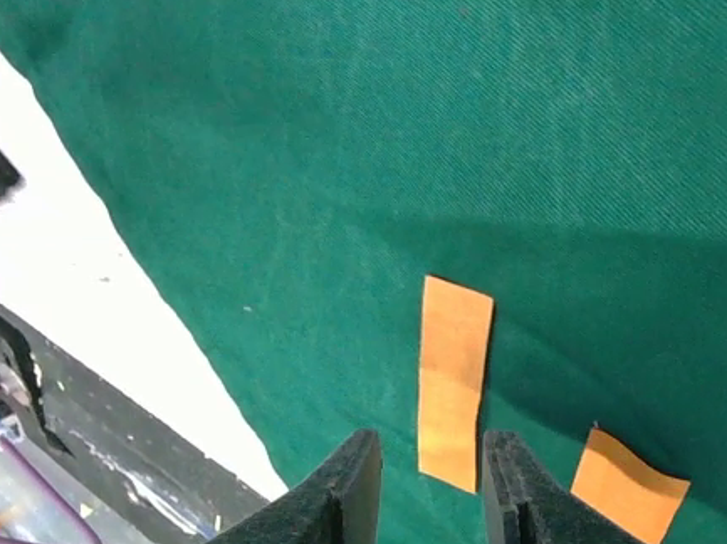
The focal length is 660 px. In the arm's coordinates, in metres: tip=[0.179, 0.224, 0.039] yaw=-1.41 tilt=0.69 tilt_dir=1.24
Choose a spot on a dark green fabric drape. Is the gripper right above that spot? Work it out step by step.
Dark green fabric drape: pixel (711, 173)
Spot straight below the gripper: (486, 393)
Offset right in the image ~ 0.044 m
Offset up in the image ~ 0.063 m
Image right, in the arm's axes = (cos(yaw), sin(yaw)) = (cos(-1.41), sin(-1.41)) = (0.160, -0.987)
Image up, in the arm's axes = (-sin(yaw), cos(yaw)) = (0.987, 0.160)
Move = offset right * image right + offset up * image up = 0.044 * (0.160, -0.987) + 0.063 * (0.987, 0.160) = (0.069, -0.033) m
Target = tip + move = (0.179, 0.224) + (0.069, -0.033) = (0.248, 0.191) m
Length of the move = sqrt(0.069**2 + (-0.033)**2) = 0.076 m
Lined up (within 0.02 m)? 0.076 >= 0.02, so no
